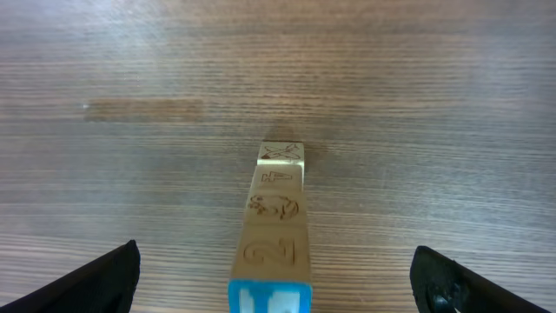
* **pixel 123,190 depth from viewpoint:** 23.8cm
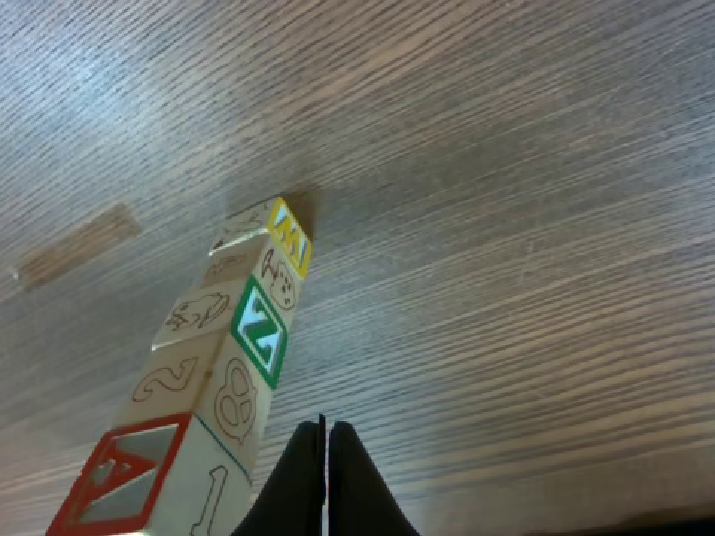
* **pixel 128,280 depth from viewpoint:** 25.0cm
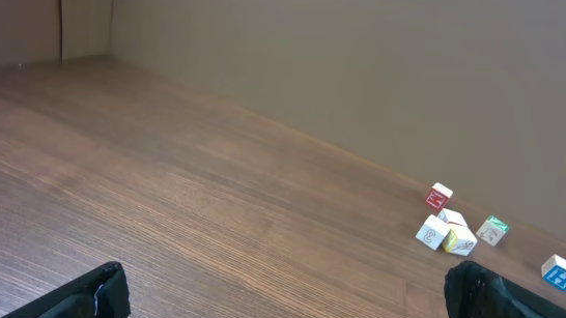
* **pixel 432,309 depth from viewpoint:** 34.9cm
